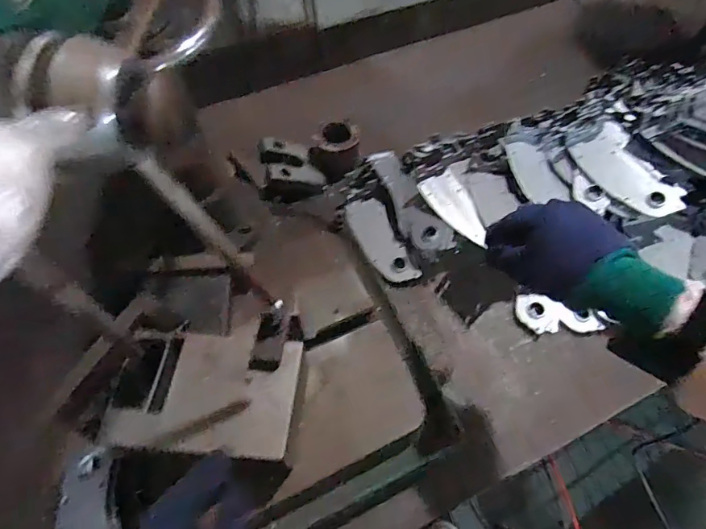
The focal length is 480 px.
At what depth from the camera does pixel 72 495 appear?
1.867 ft

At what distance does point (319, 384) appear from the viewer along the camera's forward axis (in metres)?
0.583

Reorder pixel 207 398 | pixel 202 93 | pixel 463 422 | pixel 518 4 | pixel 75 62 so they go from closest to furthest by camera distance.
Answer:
pixel 75 62, pixel 207 398, pixel 463 422, pixel 202 93, pixel 518 4

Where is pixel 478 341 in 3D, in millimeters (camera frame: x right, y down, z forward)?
(177, 108, 671)

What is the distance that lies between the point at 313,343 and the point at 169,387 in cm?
17.1

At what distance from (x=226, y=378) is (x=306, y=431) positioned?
0.119 m

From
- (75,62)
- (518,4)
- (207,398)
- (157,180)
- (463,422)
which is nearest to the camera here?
(75,62)

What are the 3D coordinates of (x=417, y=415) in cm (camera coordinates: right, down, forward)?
(7.7, 17.7, 57.3)

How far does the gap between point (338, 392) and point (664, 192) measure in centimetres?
52.7

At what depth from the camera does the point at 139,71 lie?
0.248 metres

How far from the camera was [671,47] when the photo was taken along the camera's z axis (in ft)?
3.097

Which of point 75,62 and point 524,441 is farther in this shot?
point 524,441

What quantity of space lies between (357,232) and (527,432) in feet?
1.249

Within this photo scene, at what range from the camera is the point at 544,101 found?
2.944 feet

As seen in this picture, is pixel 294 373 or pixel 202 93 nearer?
pixel 294 373

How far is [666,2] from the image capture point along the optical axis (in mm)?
1150

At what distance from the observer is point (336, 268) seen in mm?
670

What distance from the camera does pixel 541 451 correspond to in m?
0.622

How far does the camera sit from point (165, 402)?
1.662ft

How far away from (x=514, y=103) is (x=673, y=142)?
0.332 meters

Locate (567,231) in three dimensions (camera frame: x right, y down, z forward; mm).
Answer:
(191, -29, 416)

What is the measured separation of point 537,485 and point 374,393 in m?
0.913

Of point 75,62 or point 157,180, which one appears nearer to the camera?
point 75,62
